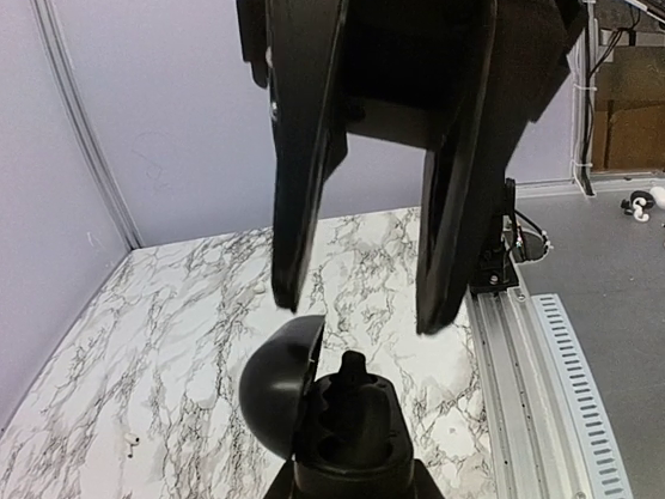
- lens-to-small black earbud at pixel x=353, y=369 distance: 10 cm.
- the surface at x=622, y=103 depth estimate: 199 cm.
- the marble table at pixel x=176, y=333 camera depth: 58 cm.
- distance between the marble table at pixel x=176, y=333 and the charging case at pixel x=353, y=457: 57 cm.
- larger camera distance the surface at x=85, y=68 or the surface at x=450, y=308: The surface at x=85, y=68.
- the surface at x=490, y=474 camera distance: 31 cm.
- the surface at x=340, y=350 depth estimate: 48 cm.
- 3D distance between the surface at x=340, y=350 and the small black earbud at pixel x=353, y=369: 39 cm.
